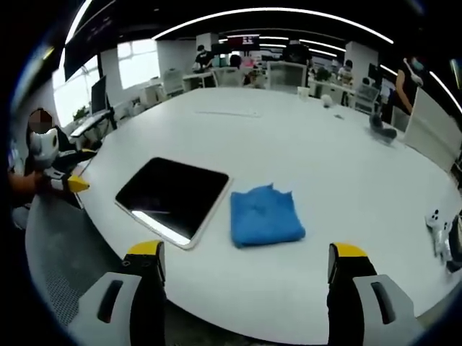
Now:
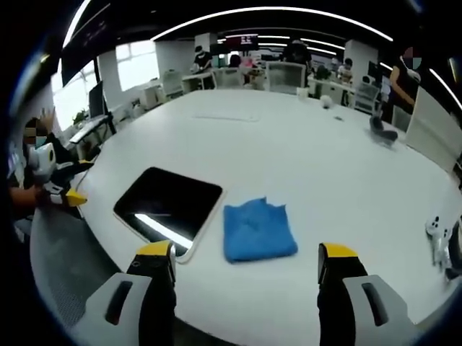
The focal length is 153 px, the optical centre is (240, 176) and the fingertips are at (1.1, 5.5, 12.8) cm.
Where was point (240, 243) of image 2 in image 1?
[248, 227]
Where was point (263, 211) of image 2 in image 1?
[270, 197]
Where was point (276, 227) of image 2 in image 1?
[283, 212]
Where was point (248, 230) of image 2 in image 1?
[256, 215]
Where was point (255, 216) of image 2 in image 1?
[262, 202]
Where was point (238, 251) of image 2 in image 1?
[246, 235]
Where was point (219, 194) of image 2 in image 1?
[225, 181]
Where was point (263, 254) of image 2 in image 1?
[271, 238]
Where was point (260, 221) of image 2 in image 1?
[267, 207]
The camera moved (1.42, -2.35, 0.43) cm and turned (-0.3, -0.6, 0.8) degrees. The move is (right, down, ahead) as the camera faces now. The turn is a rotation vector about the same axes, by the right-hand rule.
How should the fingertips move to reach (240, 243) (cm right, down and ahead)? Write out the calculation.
In image 1: (248, 227)
Lens distortion: too large to triangulate
Estimated depth ≈ 19.4 cm
Right of the camera ≈ 0.0 cm
Down from the camera ≈ 9.2 cm
Offset = (right, down, depth) - fingertips = (0.0, 9.2, 19.4) - (1.1, 5.5, 12.8) = (-1.1, 3.7, 6.6) cm
Between the fingers? no
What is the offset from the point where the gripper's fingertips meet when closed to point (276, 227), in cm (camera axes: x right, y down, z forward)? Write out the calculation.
In image 1: (283, 212)
Lens distortion: too large to triangulate
Estimated depth ≈ 21.2 cm
Right of the camera ≈ 5.4 cm
Down from the camera ≈ 7.6 cm
Offset = (right, down, depth) - fingertips = (5.4, 7.6, 21.2) - (1.1, 5.5, 12.8) = (4.3, 2.1, 8.4) cm
Between the fingers? no
